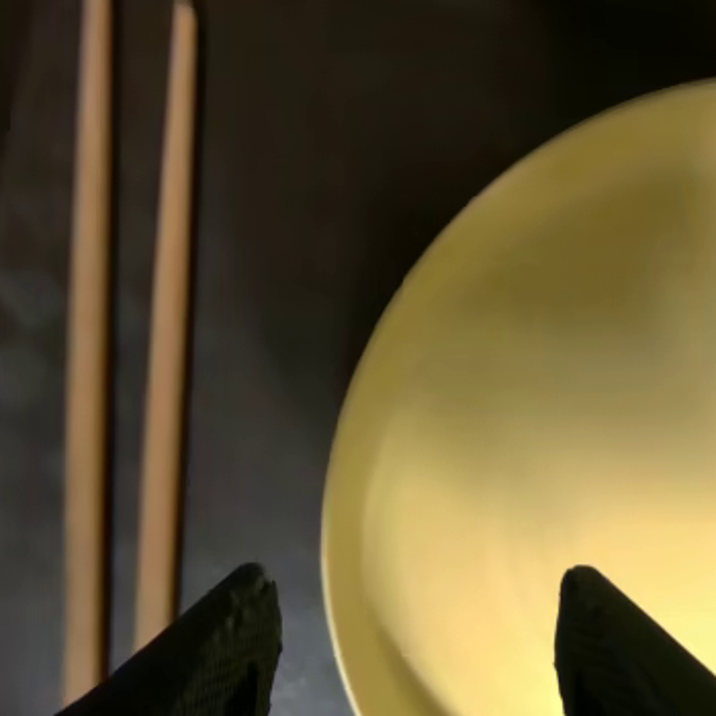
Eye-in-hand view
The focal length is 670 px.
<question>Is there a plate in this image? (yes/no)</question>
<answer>Yes.</answer>
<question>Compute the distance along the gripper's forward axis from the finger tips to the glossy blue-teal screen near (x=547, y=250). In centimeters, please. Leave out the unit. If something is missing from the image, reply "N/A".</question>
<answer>N/A</answer>
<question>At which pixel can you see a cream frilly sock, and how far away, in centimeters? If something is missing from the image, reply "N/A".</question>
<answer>N/A</answer>
